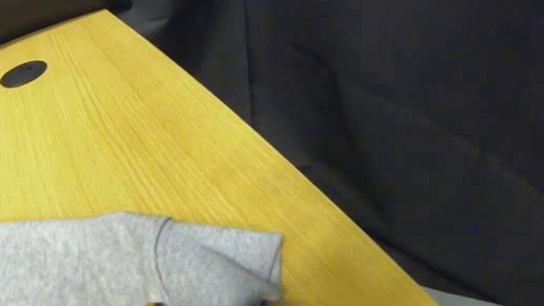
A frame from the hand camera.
the spot at pixel [118, 101] camera distance	27.9 cm
the spot at pixel [103, 0] depth estimate	47.4 cm
the spot at pixel [289, 201] distance to camera	21.5 cm
